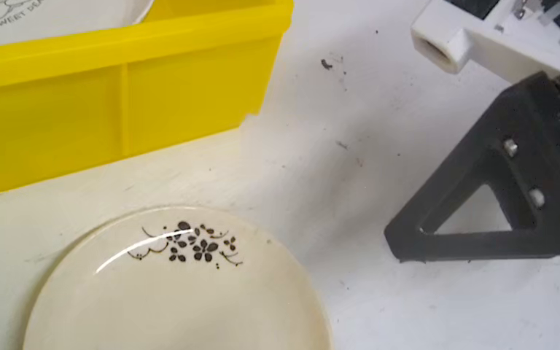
Operator: What is the depth value of the point at (399, 4)?
Robot: 52.4 cm
Operator: Tell me how far into the scene the point at (184, 148) sits, measured from the camera.
Robot: 33.8 cm
Operator: In three-dimensional space, how far apart are the point at (76, 150) and the point at (399, 4)?
Robot: 37.2 cm
Operator: The point at (76, 150) — depth?
Robot: 28.7 cm
Operator: Guess how far the point at (289, 97) is from the lens.
Robot: 39.6 cm
Operator: Quick one: how much further out is the point at (400, 108) than the point at (197, 96)?
Robot: 11.4 cm
Operator: Could you work out the distance between the point at (184, 148) and the point at (400, 108)?
Robot: 18.9 cm
Operator: What's the distance to the point at (223, 332) from the camera position?
Robot: 26.3 cm
